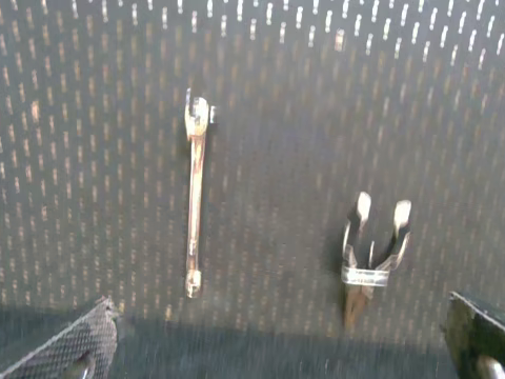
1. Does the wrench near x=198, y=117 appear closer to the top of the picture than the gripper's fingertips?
Yes.
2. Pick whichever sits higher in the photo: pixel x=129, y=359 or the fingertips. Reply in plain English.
The fingertips are higher in the photo.
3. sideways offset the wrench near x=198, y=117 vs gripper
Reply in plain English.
To be in line with the wrench near x=198, y=117, the fingertips should slide 8.5 cm to the left.
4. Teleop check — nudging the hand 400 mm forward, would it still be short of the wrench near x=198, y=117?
no
